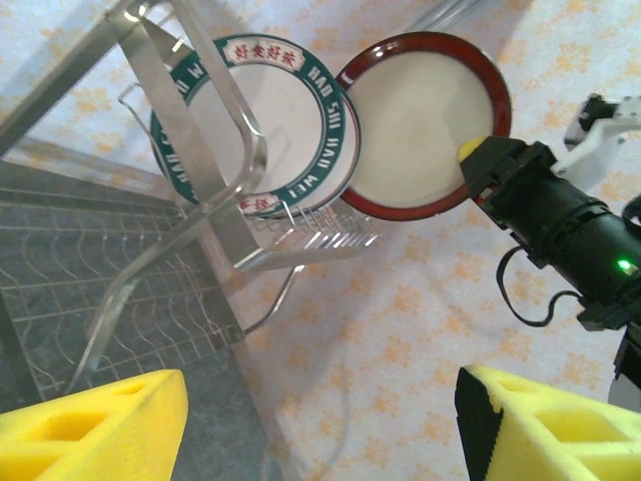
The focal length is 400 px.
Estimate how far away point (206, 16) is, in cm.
52.5
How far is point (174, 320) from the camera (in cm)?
64.5
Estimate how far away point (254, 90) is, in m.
0.377
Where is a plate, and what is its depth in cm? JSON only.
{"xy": [426, 92], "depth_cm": 41.7}
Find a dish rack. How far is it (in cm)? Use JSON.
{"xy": [335, 241], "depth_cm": 45.5}
